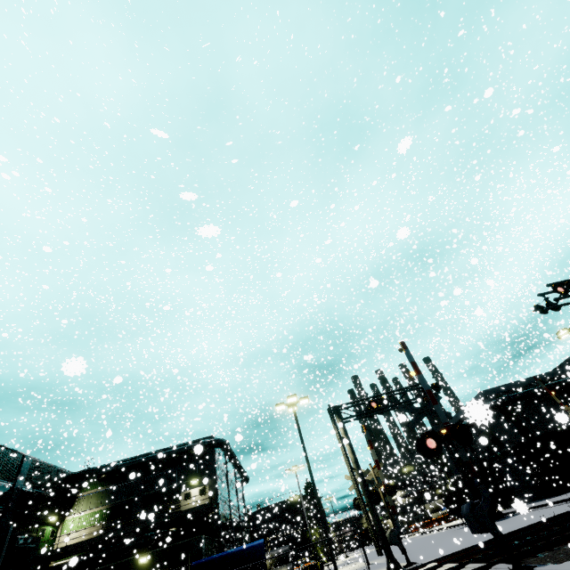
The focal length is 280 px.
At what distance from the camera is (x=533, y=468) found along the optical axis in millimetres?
30781

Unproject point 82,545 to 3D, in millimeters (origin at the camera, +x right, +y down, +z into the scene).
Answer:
(-18484, 23766, 26000)

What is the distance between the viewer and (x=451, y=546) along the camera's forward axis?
69.1 ft

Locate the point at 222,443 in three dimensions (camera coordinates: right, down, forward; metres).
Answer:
(-7.44, 18.72, 33.75)

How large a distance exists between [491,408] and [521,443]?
3977 millimetres

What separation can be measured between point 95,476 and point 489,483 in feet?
139

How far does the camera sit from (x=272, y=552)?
123ft

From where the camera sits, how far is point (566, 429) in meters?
32.2

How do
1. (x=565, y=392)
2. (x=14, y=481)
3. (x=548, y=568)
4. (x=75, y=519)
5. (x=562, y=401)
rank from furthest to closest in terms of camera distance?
(x=565, y=392) → (x=562, y=401) → (x=75, y=519) → (x=14, y=481) → (x=548, y=568)

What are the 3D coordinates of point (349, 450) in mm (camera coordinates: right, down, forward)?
(4230, 10824, 18672)

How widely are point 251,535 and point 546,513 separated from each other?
2425 inches

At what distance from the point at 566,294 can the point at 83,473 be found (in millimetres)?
46810

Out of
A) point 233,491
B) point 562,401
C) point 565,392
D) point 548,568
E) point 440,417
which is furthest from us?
point 233,491

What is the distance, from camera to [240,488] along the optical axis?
1913 inches

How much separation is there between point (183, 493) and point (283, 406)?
67.8 ft

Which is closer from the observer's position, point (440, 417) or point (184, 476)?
point (440, 417)

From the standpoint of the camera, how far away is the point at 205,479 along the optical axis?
6086mm

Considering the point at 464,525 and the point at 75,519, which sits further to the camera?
the point at 464,525

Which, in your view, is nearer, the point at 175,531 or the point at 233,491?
the point at 175,531

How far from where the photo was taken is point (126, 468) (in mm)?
31703

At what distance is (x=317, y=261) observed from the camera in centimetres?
803

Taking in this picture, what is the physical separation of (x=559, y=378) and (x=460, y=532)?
22.4 meters

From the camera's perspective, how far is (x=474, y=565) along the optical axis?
10.5 m
